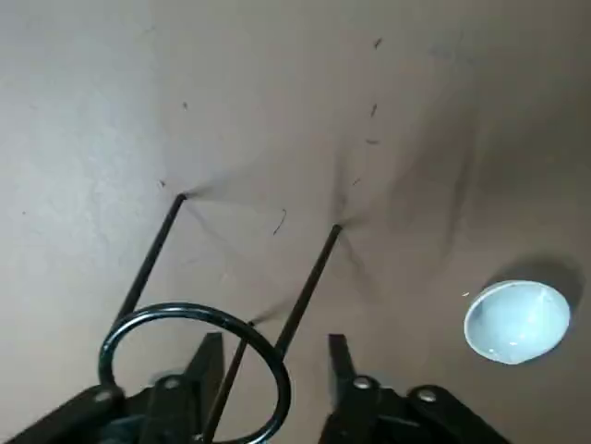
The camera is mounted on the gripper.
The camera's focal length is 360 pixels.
Guess how far the tripod at x=198, y=363 is from the lens. Use centimetres. Number only. 12.1
State how much farther from the camera point x=434, y=243 is than point x=336, y=85. Use centimetres. Number only. 3.3
How far back from the lens is point x=57, y=156 (centimetres)? Number only. 24.6
I want to know how far the crucible at x=515, y=319 is from the camera. Use centimetres. Number only. 25.1
